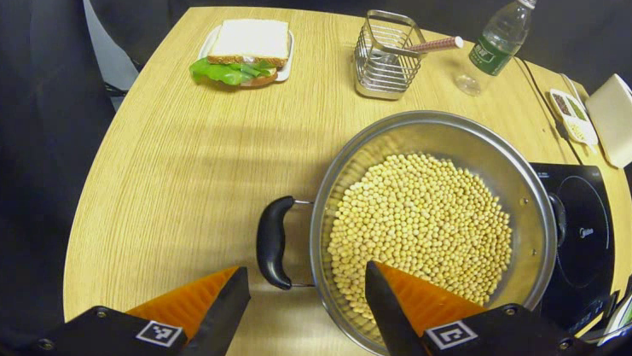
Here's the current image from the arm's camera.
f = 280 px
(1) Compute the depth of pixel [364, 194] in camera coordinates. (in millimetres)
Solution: It's roughly 287 mm from the lens.
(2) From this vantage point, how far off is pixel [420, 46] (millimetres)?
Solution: 276 mm, roughly.
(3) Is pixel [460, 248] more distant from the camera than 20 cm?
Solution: Yep.
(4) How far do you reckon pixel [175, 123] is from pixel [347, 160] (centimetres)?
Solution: I get 23.3 cm.
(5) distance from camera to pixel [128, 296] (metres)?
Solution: Maybe 0.214 m.
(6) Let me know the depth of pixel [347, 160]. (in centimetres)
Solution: Roughly 24.4 cm.
